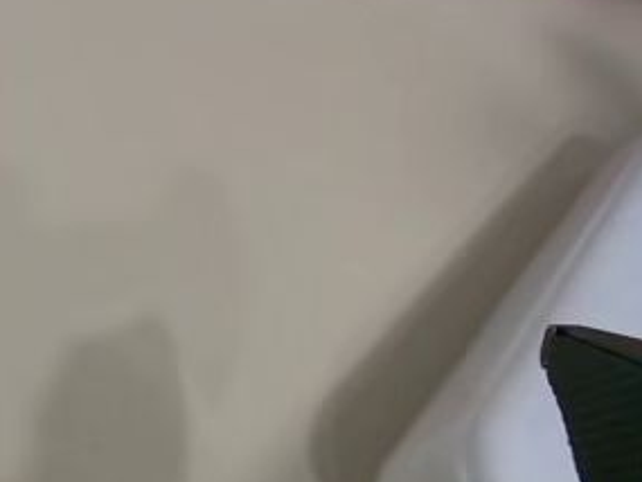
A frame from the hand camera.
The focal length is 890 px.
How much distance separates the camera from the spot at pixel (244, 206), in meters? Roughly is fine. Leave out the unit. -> 0.18
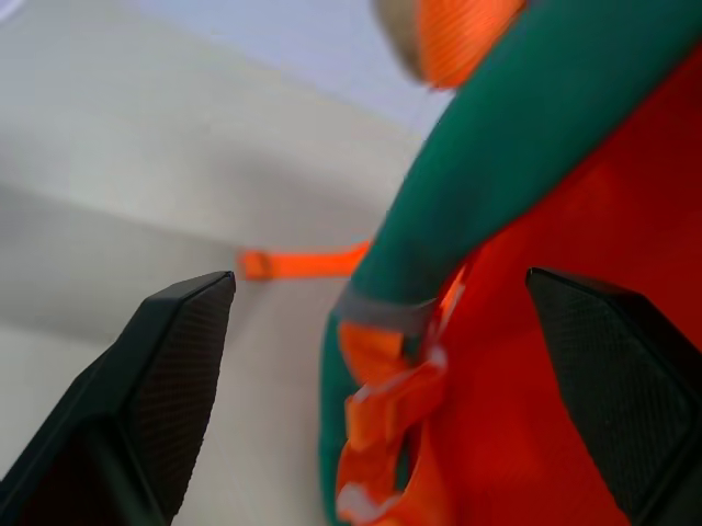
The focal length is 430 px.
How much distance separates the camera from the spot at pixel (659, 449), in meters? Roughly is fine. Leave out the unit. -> 0.06
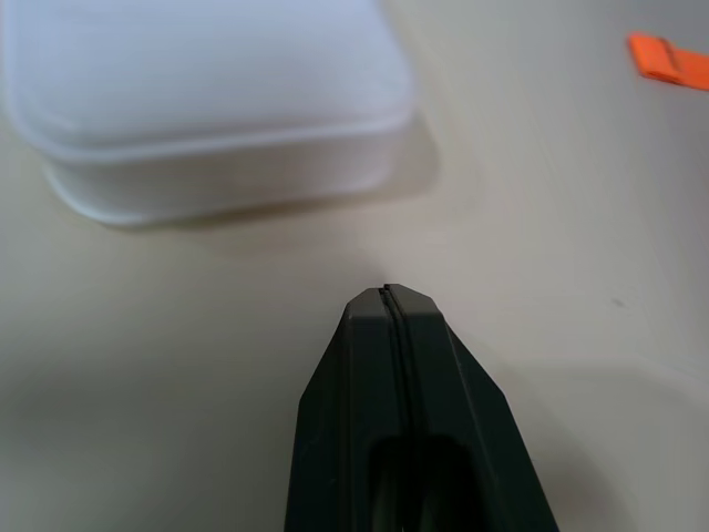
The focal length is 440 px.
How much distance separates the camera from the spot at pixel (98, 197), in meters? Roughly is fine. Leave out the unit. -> 0.09
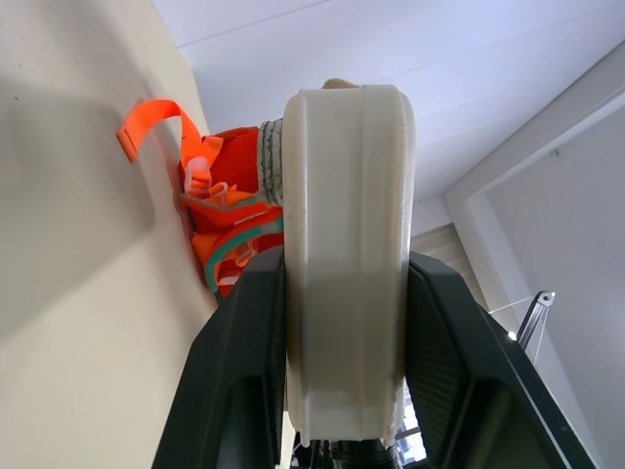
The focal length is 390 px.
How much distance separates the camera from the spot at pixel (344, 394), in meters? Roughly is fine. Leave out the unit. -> 0.09
